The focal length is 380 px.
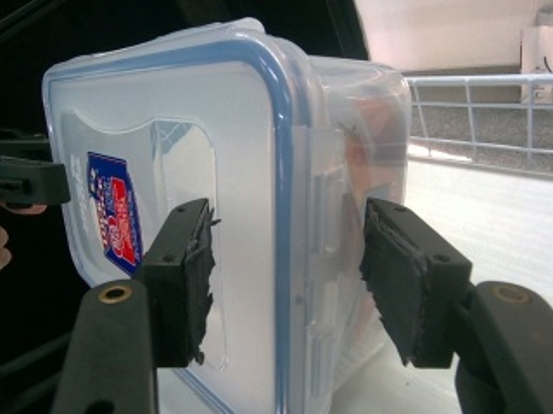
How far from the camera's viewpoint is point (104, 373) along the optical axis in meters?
0.048

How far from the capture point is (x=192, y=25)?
1.343 m

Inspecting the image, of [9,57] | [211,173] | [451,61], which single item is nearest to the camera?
[211,173]

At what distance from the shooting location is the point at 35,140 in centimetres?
26.6

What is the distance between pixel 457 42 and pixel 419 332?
5.711ft

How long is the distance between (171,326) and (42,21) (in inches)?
48.49

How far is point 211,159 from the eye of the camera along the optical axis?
0.110 m

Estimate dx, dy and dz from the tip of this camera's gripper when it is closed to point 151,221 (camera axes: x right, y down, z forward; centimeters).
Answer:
(-6.1, -0.2, 6.0)

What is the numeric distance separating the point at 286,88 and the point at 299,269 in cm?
4.3

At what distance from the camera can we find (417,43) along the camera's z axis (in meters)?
1.636

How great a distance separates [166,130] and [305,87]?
0.234 ft

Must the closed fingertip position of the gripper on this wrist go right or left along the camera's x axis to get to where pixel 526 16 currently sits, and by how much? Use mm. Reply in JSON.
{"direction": "right", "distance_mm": 843}

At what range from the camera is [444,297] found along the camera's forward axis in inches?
2.87

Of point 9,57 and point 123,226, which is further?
point 9,57

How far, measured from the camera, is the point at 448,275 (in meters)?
0.072

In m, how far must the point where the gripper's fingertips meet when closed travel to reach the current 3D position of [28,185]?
0.182

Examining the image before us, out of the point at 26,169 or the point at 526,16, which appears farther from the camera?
the point at 526,16

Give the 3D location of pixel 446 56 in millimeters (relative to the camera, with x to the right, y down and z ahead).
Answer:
(701, -626, 1590)

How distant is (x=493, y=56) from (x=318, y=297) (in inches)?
67.18

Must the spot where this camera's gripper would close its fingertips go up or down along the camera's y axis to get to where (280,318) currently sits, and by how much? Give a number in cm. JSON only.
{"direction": "down", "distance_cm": 2.0}

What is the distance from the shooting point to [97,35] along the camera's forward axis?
3.633ft

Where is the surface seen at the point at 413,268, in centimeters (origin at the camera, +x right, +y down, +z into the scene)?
(2.7, 1.2, 7.6)

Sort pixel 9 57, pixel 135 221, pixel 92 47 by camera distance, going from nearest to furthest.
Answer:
pixel 135 221, pixel 9 57, pixel 92 47

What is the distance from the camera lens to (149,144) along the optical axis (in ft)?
0.512

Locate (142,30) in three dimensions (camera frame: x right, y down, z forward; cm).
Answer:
(-44.3, -58.4, 120.8)

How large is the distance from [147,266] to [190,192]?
0.064 m

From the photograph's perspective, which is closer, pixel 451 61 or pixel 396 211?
pixel 396 211
